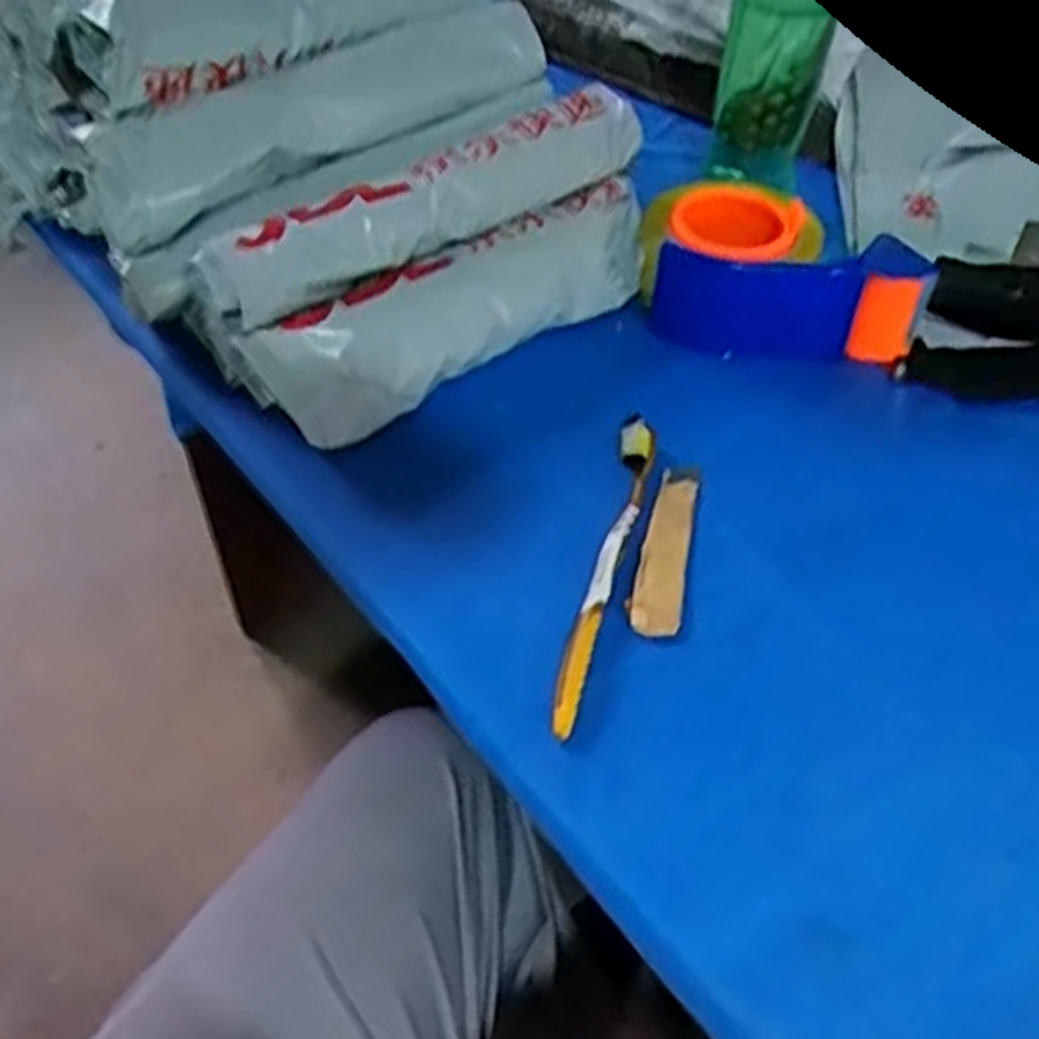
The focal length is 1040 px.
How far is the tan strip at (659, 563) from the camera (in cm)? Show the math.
Edges: (673, 468), (650, 639)
Real size parallel to the image plane ≈ 8.4 cm
Size in pixels = √((673 - 650)² + (639 - 468)²) = 173 px
Distance = focal length · real size / size in pixels = 1040 · 8.4 / 173 = 50.5 cm
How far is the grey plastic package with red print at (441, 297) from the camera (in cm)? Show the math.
Edges: (249, 392), (640, 218)
Real size parallel to the image plane ≈ 24.1 cm
Size in pixels = √((640 - 249)² + (392 - 218)²) = 428 px
Distance = focal length · real size / size in pixels = 1040 · 24.1 / 428 = 58.6 cm
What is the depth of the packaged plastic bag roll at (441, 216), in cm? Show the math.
Edges: (200, 298), (637, 117)
Real size parallel to the image plane ≈ 26.2 cm
Size in pixels = √((637 - 200)² + (298 - 117)²) = 473 px
Distance = focal length · real size / size in pixels = 1040 · 26.2 / 473 = 57.6 cm
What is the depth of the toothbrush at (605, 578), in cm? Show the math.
Edges: (644, 419), (561, 742)
Real size parallel to the image plane ≈ 15.8 cm
Size in pixels = √((644 - 561)² + (742 - 419)²) = 333 px
Distance = focal length · real size / size in pixels = 1040 · 15.8 / 333 = 49.3 cm
